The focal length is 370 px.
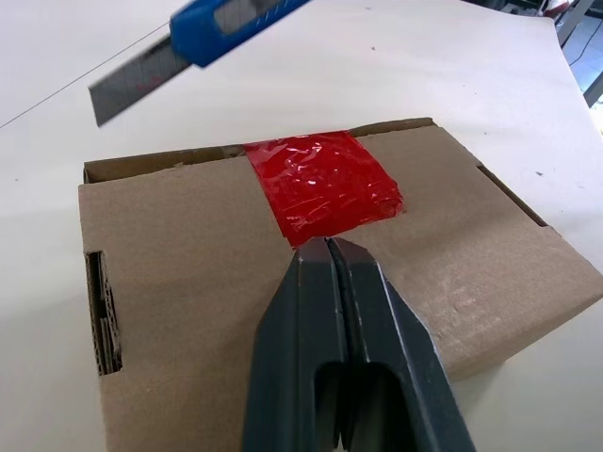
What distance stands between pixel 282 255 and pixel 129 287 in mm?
41

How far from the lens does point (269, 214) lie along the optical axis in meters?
0.115

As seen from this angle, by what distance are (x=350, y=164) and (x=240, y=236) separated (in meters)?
0.051

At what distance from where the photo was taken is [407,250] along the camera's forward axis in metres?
0.115

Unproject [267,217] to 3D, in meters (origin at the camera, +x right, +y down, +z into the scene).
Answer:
(-0.011, -0.003, 0.114)

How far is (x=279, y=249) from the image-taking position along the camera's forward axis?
4.22 inches

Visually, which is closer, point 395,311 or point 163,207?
point 395,311

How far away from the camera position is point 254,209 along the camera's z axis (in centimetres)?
11.6

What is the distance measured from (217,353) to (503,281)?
86mm

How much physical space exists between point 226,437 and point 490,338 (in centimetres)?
7.1

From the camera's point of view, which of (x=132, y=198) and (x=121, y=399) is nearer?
(x=121, y=399)

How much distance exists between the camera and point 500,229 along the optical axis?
128mm

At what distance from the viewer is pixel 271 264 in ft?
0.340

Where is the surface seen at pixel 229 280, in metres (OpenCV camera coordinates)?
(-0.019, 0.014, 0.100)

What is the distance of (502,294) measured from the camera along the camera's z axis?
109mm

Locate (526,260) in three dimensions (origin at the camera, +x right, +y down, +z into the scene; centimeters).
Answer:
(7.2, 1.0, 11.9)

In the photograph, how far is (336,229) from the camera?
0.374ft

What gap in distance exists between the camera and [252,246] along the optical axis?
107 mm

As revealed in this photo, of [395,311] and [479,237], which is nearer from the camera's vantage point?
[395,311]

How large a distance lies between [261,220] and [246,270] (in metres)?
0.018

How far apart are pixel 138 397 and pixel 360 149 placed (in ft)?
0.359
